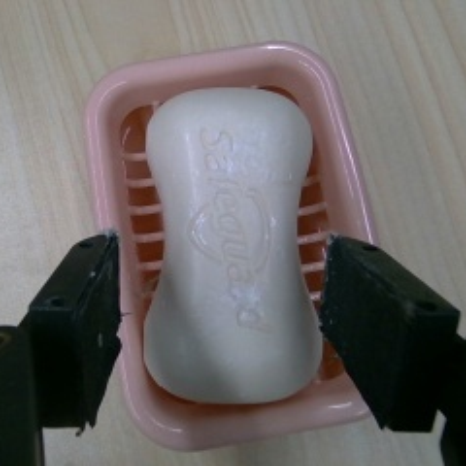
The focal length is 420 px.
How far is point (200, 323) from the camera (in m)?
0.113
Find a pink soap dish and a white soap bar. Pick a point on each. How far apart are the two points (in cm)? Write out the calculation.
Pink soap dish: pixel (276, 66), depth ≈ 14.3 cm
White soap bar: pixel (230, 332), depth ≈ 11.1 cm
Gap in the image plane ≈ 8.5 cm
Depth gap = 14.3 - 11.1 = 3.2 cm
Total distance = √(gap in the image plane² + depth gap²) = √(8.5² + 3.2²) = 9.1 cm
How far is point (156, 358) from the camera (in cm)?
12.0
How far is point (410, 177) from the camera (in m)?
0.169
